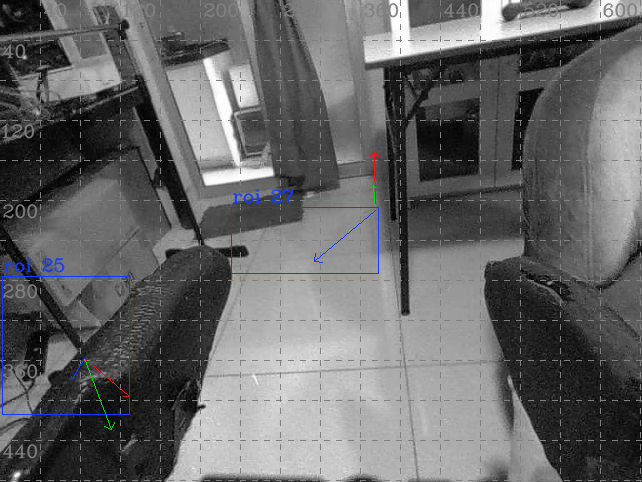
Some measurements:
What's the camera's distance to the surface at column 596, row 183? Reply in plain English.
About 55.8 centimeters.

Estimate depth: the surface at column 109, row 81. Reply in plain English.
It's about 132.3 centimeters away.

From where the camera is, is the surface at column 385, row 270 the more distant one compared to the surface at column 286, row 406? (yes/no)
Yes

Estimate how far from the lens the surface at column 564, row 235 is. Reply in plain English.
It's roughly 57.6 centimeters from the lens.

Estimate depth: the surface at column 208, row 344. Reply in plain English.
8.9 centimeters from the camera.

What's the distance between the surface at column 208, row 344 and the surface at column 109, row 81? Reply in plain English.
About 151.6 centimeters.

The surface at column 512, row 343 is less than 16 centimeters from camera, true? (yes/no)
Yes

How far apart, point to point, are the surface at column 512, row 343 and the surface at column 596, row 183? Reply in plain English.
approx 58.4 centimeters

